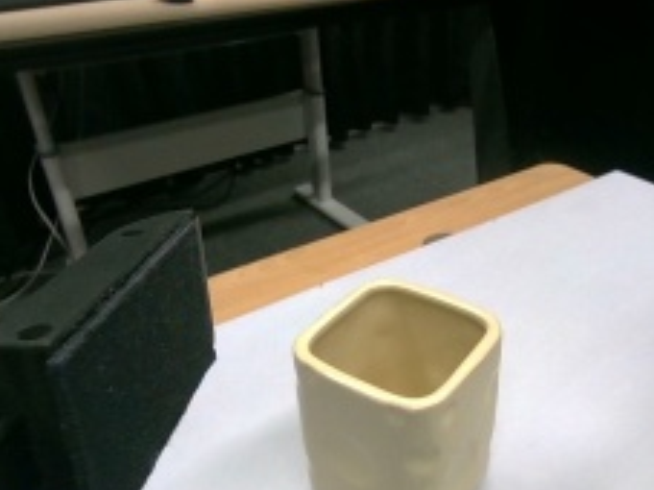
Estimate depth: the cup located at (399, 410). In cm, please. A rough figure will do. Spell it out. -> twenty-six centimetres
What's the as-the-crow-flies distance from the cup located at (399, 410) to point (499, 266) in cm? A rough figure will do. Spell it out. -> thirty-two centimetres
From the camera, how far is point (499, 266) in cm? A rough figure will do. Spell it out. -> fifty-four centimetres
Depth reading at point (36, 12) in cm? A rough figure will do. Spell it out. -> one hundred thirty-one centimetres
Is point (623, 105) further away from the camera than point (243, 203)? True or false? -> false
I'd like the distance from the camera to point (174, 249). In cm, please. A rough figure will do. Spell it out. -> ten centimetres
